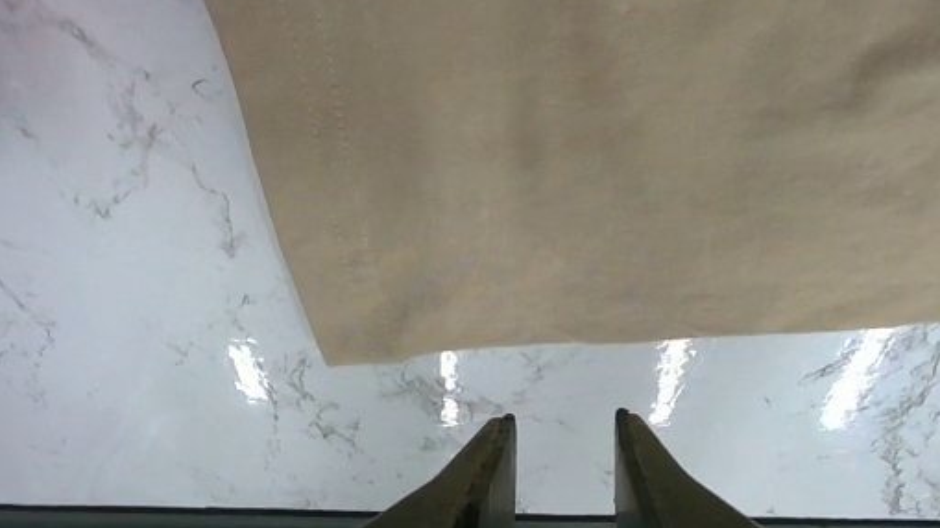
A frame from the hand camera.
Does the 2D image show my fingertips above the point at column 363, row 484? Yes.
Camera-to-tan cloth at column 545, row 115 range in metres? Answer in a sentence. The distance between the lens and the tan cloth at column 545, row 115 is 0.167 m.
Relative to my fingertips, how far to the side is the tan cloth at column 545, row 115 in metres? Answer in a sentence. To line the gripper up with the tan cloth at column 545, row 115, it needs to move 0.004 m to the left.
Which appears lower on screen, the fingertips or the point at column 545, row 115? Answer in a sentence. In the image, the fingertips appear lower than the point at column 545, row 115.
